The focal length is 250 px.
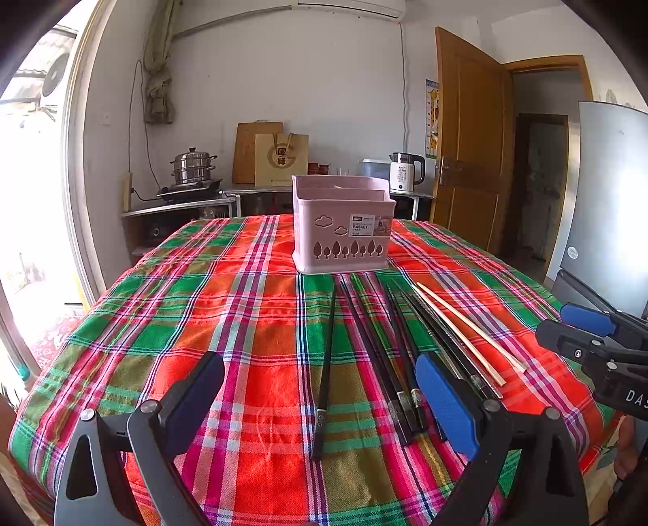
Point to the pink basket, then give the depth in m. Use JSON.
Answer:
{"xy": [343, 227], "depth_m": 0.347}

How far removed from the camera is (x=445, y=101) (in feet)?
3.447

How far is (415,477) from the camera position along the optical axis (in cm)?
11.3

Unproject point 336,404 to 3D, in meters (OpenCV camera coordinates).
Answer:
(0.012, 0.091, 0.171)

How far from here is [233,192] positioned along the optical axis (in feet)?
3.850

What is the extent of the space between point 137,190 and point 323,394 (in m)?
1.680

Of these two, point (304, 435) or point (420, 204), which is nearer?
point (304, 435)

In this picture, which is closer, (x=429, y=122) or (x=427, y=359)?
(x=427, y=359)

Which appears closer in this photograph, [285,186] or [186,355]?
[186,355]

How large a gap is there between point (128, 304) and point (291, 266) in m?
0.255

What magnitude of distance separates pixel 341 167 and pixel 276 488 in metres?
1.769

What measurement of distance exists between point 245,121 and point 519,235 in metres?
3.560

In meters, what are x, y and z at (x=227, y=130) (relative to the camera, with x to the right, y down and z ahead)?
(-0.644, -1.047, 1.382)

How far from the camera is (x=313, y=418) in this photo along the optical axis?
0.159 metres

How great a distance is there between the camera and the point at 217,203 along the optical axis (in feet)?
3.818

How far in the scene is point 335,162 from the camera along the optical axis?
5.190 ft

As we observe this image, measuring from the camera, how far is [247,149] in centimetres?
143.4

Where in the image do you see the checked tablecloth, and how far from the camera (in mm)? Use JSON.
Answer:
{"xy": [251, 324], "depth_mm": 252}

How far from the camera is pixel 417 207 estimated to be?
134.1 centimetres
